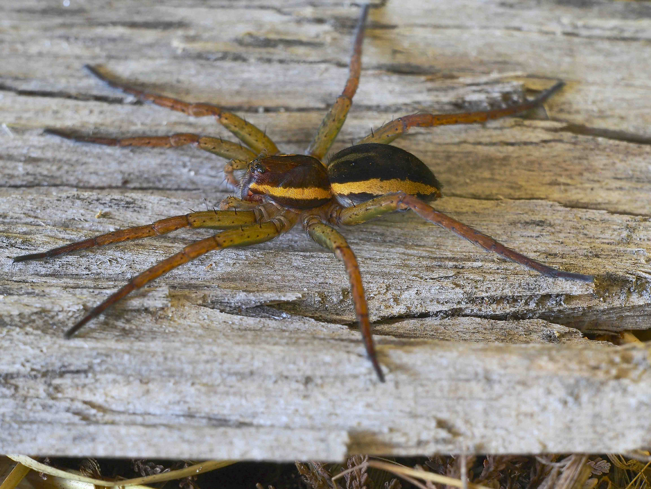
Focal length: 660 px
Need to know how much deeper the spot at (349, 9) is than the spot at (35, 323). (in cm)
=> 2.7 centimeters.
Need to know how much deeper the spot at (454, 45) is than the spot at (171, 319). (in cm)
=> 2.4 centimeters.
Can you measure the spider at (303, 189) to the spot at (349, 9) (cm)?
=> 2.8 centimeters.
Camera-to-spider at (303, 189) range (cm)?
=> 5.8 centimeters.
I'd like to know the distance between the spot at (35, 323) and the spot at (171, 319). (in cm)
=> 1.0 centimeters.
